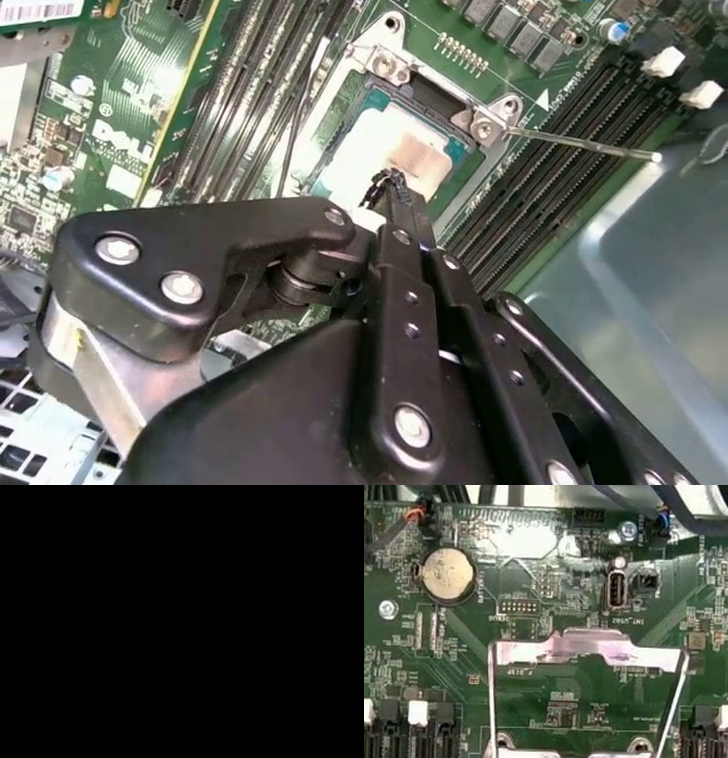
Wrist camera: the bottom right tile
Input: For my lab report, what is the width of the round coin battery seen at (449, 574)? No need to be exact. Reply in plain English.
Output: The real width of the round coin battery seen at (449, 574) is roughly 23 mm.
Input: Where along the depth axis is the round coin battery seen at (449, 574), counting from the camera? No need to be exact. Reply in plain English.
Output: From where the picture was taken, the round coin battery seen at (449, 574) is about 194 mm away.
